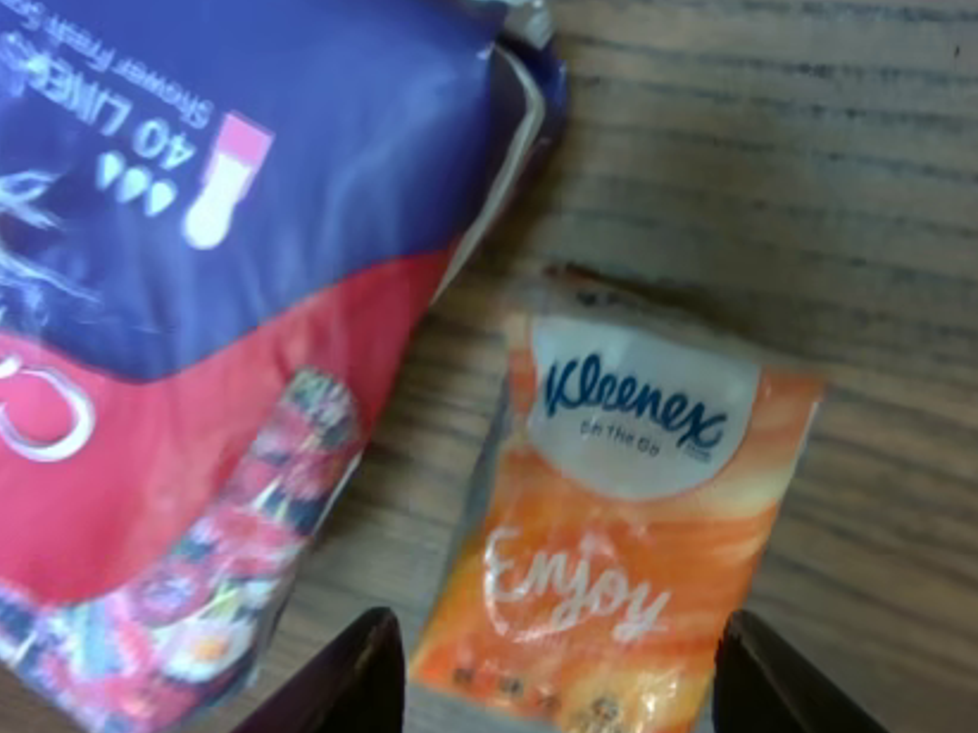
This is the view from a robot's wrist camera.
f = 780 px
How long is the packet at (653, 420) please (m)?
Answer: 0.073 meters
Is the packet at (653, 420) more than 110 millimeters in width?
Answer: No
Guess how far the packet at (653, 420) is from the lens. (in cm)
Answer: 11.6 centimeters
